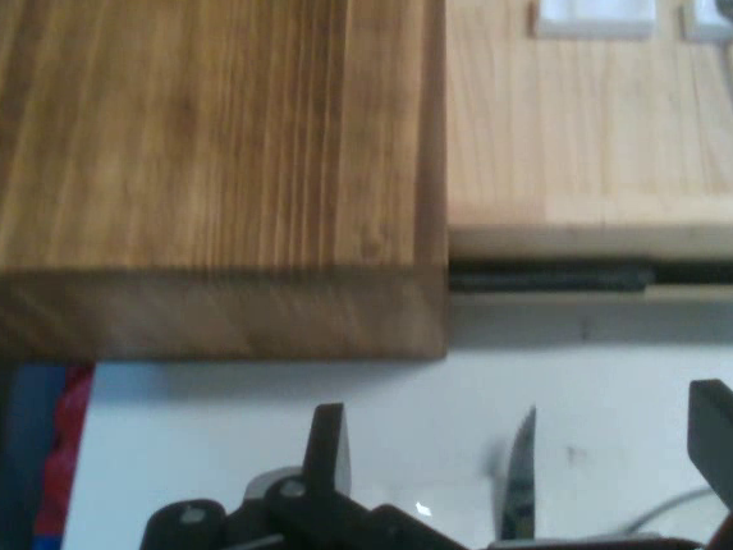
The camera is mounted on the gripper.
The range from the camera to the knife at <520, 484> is 16.0 in.
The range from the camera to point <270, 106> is 14.3 in.
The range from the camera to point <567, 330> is 18.0 in.
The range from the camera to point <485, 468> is 16.8 in.
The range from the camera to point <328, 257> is 13.0 in.
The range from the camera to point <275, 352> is 17.4 in.
